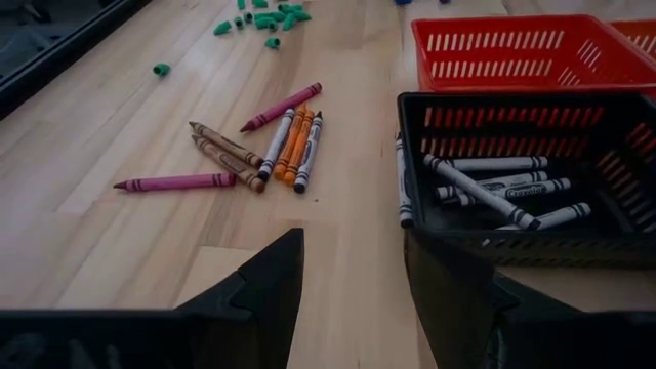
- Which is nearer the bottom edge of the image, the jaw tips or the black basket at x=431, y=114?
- The jaw tips
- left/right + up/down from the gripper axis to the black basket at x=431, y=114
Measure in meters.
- Right 0.058 meters and up 0.025 meters
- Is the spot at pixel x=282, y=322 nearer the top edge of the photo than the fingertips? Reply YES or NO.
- NO
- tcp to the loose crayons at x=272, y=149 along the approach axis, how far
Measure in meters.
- 0.158 meters
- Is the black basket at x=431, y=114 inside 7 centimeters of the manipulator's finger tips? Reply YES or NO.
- NO
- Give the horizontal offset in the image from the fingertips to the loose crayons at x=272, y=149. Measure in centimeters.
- Left 5.6 centimeters
